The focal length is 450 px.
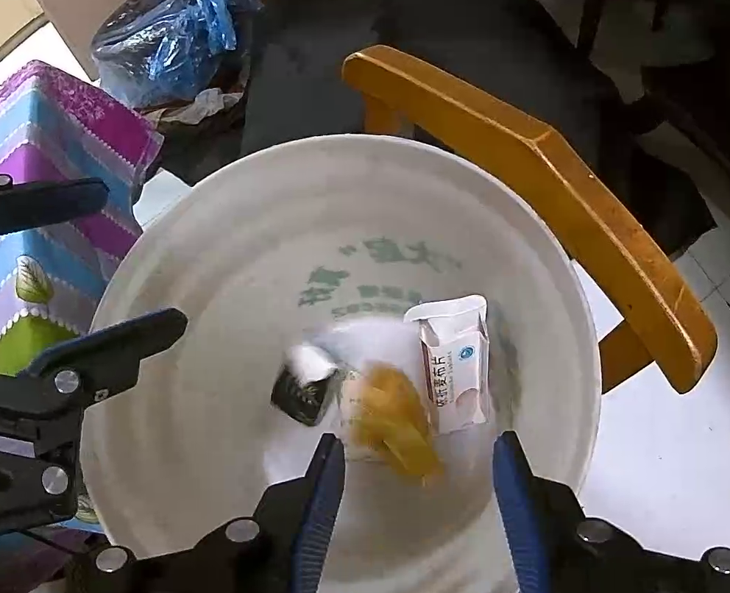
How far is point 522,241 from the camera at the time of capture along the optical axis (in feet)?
0.73

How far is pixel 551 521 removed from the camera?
3.02 inches

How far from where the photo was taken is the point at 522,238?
223 millimetres

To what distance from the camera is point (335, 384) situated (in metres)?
0.40

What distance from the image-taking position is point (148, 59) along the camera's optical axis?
2.663 ft

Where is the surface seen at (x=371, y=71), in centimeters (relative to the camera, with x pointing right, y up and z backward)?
(0.1, 15.1, -27.9)

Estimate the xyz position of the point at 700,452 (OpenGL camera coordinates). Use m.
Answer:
(0.599, -0.276, -0.617)

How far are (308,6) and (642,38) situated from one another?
3.207ft

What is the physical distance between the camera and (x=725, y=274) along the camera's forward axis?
0.74m

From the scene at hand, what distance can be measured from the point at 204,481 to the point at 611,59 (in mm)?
1317

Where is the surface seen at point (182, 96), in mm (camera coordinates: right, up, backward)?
(-436, 467, -927)

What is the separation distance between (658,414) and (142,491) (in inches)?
30.95

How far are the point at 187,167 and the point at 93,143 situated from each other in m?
0.46

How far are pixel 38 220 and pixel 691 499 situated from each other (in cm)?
91.4

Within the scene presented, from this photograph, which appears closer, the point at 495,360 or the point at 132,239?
the point at 495,360

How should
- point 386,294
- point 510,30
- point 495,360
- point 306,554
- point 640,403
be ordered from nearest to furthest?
point 306,554, point 495,360, point 386,294, point 640,403, point 510,30

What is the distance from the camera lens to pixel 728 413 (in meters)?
0.63

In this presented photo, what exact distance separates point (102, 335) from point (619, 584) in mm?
147

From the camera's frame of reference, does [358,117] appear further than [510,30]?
No

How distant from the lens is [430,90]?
0.835ft

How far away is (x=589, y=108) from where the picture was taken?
715 mm

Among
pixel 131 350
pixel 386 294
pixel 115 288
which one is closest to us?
pixel 131 350

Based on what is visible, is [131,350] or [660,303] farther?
[660,303]
